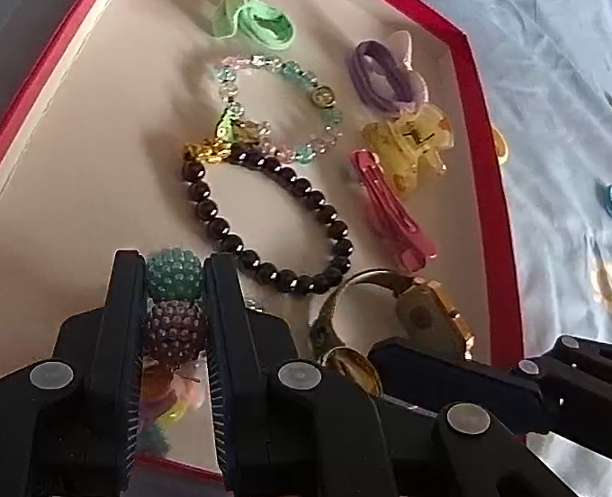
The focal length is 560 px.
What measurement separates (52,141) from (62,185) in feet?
0.055

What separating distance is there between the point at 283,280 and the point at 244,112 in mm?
75

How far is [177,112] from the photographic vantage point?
0.202 metres

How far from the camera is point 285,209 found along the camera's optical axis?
0.703 feet

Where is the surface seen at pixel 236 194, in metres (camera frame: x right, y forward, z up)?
(-0.026, 0.202, 0.020)

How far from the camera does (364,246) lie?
0.230 meters

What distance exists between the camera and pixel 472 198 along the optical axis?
0.281 meters

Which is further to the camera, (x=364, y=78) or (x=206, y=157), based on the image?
(x=364, y=78)

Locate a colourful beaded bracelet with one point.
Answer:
(172, 302)

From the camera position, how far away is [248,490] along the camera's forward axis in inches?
2.93

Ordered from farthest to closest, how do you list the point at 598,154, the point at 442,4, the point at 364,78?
the point at 598,154 > the point at 442,4 > the point at 364,78

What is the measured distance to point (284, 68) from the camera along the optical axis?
0.247 metres

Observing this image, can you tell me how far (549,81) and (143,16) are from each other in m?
0.331

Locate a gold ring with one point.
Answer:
(347,364)

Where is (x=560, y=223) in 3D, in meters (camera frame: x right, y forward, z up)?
(0.170, 0.342, 0.008)

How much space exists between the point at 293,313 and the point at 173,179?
0.064 meters

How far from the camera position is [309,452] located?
0.248ft

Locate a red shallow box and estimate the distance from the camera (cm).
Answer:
(36,95), 15.2 cm

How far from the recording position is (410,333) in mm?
223

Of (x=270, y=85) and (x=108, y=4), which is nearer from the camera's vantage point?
(x=108, y=4)
